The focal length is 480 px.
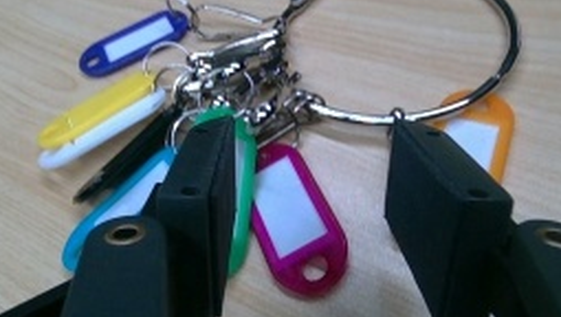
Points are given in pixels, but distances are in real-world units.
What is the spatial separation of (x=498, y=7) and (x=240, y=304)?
138 mm

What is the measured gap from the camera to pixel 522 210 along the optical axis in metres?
0.128

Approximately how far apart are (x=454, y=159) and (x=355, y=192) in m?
0.056

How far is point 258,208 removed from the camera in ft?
0.447

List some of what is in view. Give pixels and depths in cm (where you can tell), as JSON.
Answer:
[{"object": "magenta tag", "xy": [300, 212], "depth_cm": 13.3}, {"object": "steel ring", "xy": [513, 40]}, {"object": "green tag", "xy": [243, 175]}]

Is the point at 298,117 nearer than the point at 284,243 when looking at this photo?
No

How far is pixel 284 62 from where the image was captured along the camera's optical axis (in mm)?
163

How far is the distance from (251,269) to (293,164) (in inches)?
1.30

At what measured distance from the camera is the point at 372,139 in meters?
0.149

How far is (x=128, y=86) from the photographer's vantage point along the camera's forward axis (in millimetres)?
171

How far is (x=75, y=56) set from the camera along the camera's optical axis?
0.198 metres

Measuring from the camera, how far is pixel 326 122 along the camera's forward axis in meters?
0.155

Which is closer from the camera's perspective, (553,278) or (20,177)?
(553,278)

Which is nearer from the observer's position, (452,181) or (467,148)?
(452,181)

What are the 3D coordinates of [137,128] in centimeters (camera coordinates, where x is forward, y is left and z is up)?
(16.7, 5.0, 1.1)

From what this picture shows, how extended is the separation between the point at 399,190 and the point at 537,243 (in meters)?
0.032

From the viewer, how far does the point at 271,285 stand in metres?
0.127

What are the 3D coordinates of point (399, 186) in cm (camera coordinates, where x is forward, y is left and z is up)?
(9.7, -2.4, -0.5)
